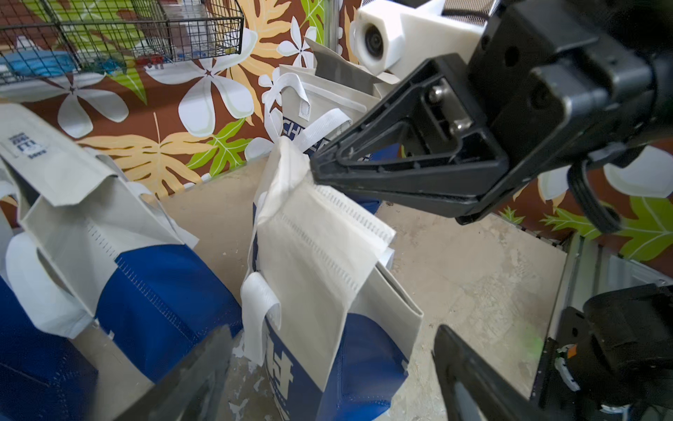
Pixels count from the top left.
The distance from the camera to pixel <187, 304> is 26.5 cm.
The picture puts the white-and-blue fabric takeout bag near <321, 277> at a depth of 10.4 cm.
Pixel <393, 197> is at a depth of 11.4 cm.
Depth comparison of pixel <247, 78> and pixel <201, 294>: the farther is pixel <247, 78>.
Along the camera's viewing axis, pixel <179, 182> is 59.9 cm out.
Comparing pixel <454, 87> with pixel <94, 146>, the object at greater depth is pixel <94, 146>.
